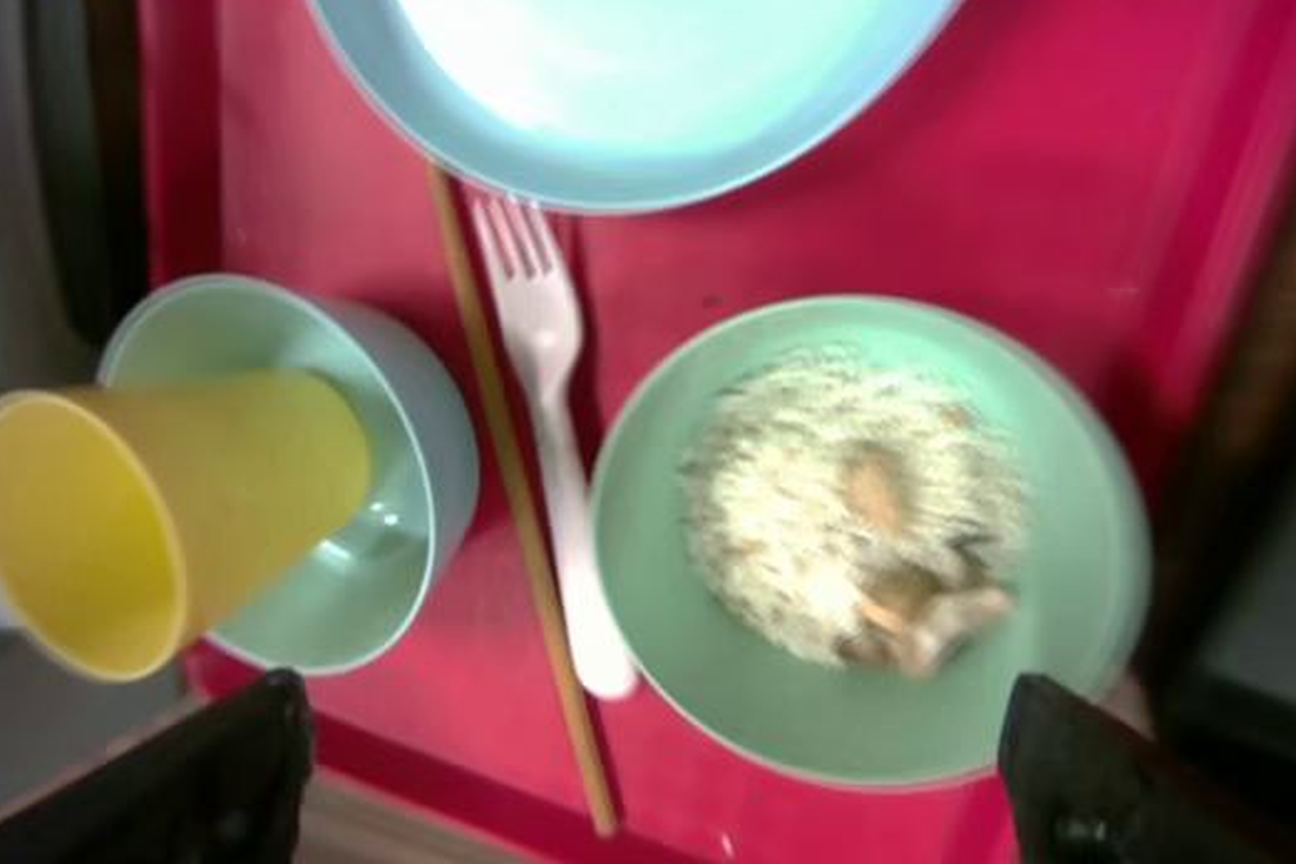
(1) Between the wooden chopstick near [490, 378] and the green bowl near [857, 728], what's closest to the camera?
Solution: The green bowl
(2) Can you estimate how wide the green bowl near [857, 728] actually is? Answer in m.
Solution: 0.121 meters
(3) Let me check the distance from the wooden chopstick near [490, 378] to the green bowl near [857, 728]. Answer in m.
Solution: 0.142 meters
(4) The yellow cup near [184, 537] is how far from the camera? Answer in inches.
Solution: 7.3 inches
